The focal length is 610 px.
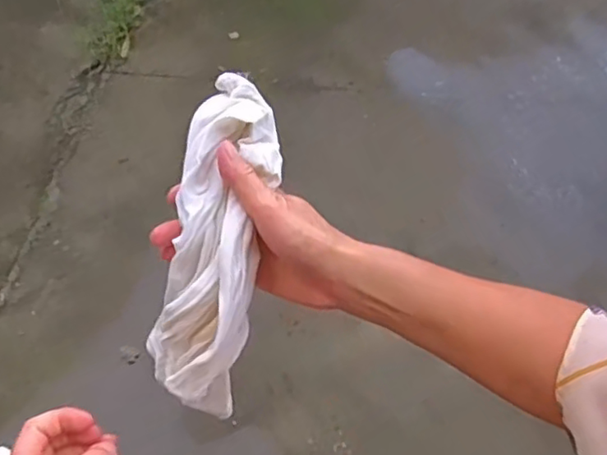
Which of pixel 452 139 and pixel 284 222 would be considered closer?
pixel 284 222

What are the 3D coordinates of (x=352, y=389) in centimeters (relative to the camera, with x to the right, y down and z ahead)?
(13.2, 43.4, 161.6)

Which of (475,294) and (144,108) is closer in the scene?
(475,294)

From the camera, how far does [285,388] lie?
63.49 inches

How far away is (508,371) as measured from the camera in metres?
0.412

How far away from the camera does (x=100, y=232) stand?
1882mm

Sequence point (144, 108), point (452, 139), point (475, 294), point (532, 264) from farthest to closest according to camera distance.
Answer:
1. point (144, 108)
2. point (452, 139)
3. point (532, 264)
4. point (475, 294)

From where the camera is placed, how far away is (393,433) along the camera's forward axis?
1577 mm

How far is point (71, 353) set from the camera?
5.333ft

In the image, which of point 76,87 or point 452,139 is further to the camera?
point 76,87

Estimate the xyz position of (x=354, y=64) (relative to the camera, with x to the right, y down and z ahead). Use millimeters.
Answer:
(199, -634, 2349)

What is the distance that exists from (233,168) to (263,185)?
2.4cm

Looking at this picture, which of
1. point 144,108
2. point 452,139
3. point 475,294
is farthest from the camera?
point 144,108

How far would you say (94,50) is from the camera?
8.021 feet

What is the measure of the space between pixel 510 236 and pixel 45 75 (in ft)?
5.922

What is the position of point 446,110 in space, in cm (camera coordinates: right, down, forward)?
(52.1, -42.7, 218.7)

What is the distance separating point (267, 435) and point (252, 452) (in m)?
0.053

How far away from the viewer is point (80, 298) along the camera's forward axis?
5.673 feet

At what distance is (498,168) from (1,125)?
1.753 meters

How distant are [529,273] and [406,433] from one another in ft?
2.054

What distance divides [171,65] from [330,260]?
222.6 centimetres

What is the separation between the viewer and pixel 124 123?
7.249ft

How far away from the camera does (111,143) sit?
2.145 meters
